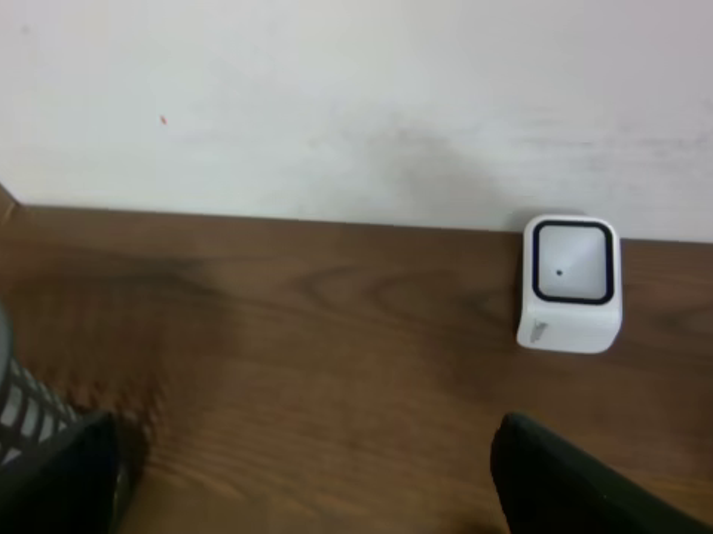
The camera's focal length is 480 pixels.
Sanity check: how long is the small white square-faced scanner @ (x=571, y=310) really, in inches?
5.4 inches.
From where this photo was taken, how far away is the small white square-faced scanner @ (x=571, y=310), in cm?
The small white square-faced scanner @ (x=571, y=310) sits about 45.8 centimeters away.
